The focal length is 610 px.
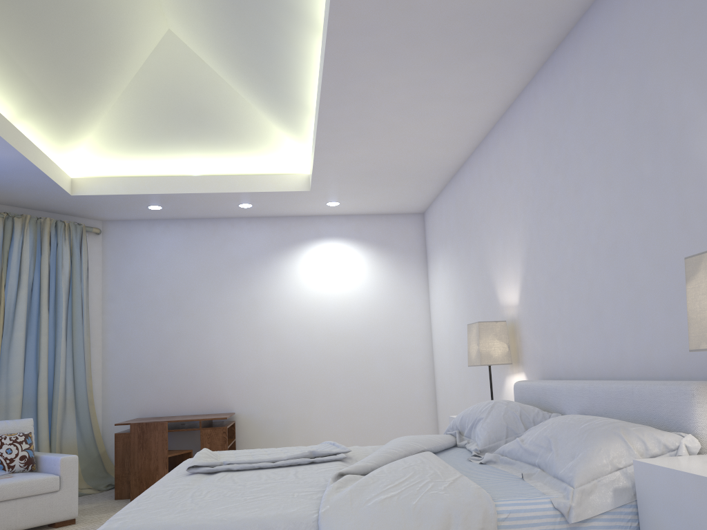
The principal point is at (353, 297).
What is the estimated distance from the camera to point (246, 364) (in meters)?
5.89

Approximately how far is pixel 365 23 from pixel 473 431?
203 centimetres

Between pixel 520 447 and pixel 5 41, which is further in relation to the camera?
pixel 5 41

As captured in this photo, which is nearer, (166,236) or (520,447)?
(520,447)

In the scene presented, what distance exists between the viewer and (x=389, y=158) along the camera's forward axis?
15.1 ft

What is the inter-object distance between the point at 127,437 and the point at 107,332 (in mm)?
1257

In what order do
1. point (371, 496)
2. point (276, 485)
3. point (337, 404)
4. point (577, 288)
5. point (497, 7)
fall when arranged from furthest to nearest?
point (337, 404) → point (577, 288) → point (497, 7) → point (276, 485) → point (371, 496)

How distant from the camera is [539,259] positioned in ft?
11.3

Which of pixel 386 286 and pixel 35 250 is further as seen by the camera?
pixel 386 286

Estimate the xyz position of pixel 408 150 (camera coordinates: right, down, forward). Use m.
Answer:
(0.40, -1.08, 4.47)

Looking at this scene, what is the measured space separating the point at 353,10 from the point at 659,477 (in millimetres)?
2219

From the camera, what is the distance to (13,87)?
3916mm

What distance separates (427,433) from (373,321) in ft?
3.98

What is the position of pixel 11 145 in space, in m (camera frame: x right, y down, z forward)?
(-2.24, -1.00, 4.00)

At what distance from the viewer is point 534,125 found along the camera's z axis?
344 centimetres

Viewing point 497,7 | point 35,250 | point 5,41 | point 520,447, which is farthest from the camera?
point 35,250

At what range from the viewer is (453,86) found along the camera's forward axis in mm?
3499

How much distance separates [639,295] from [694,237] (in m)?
0.40

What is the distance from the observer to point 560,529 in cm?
178

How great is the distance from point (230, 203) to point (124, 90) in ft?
4.30

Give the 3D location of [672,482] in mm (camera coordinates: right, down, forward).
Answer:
(852, 495, 1635)

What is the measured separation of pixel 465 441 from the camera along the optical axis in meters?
3.07

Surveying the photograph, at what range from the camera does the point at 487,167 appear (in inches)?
167
